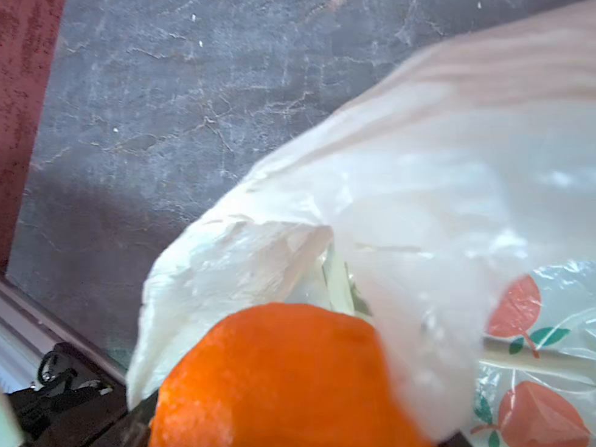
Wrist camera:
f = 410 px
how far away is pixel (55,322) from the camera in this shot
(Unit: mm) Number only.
479
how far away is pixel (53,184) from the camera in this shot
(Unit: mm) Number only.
499
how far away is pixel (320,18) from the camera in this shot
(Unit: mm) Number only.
332
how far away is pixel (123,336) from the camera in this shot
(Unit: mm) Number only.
422
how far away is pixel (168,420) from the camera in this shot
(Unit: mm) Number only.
80
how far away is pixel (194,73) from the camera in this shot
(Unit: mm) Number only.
396
